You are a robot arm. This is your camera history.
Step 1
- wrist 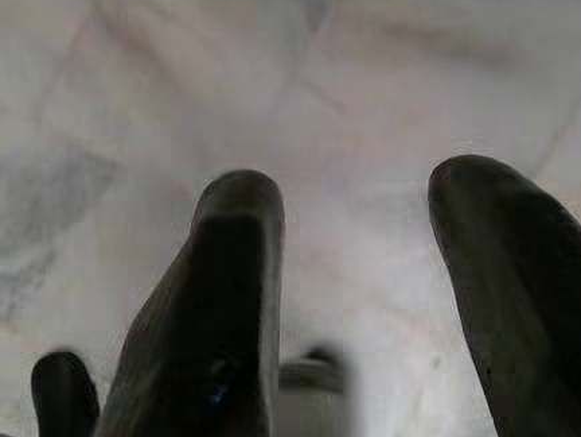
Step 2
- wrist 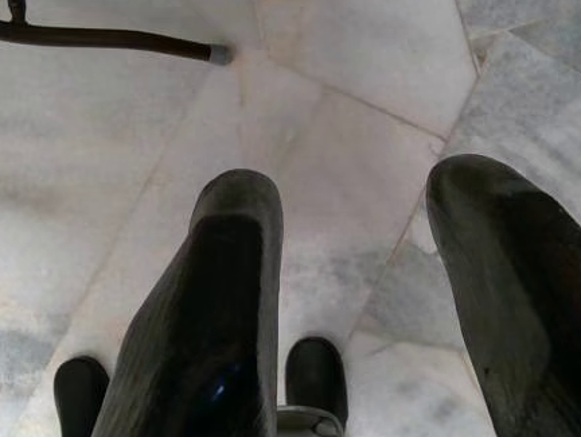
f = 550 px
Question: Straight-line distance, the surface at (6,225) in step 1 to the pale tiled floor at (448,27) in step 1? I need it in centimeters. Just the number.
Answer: 60.0

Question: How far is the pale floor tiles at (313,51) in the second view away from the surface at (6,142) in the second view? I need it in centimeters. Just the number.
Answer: 41.9

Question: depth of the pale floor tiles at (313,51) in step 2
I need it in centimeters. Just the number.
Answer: 68.4

